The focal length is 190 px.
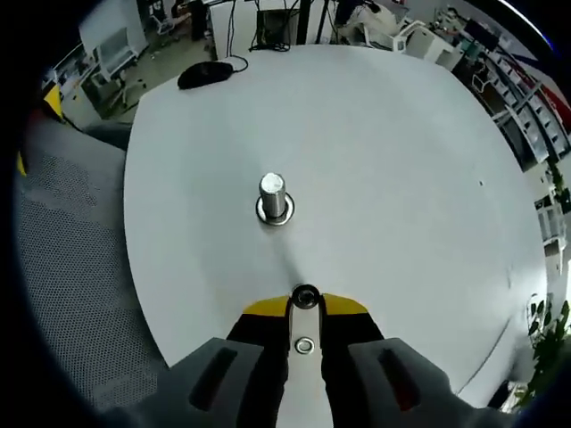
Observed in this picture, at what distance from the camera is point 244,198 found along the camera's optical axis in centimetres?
20.3

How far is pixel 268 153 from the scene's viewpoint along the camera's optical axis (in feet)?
0.730

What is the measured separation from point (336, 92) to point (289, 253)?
10.93 inches

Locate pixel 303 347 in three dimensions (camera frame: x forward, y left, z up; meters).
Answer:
(0.159, -0.008, -0.140)

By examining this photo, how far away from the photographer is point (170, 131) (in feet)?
0.744

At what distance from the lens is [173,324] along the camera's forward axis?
0.151m

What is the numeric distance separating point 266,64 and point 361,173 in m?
0.300

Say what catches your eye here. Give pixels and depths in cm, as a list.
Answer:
- stud (273, 197): 13.9 cm
- mouse (203, 75): 24.7 cm
- small washer (304, 345): 16.0 cm

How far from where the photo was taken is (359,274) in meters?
0.187

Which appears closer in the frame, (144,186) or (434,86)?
(144,186)

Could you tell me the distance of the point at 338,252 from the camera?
0.193 m

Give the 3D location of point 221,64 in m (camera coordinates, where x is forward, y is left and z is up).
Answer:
(0.258, 0.145, 0.288)

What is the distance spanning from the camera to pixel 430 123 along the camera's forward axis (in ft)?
0.929

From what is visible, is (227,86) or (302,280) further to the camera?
(227,86)

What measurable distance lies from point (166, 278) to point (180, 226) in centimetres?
6.5

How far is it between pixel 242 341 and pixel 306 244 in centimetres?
13.4

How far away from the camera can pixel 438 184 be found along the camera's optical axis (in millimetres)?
236

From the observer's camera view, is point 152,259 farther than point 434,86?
No
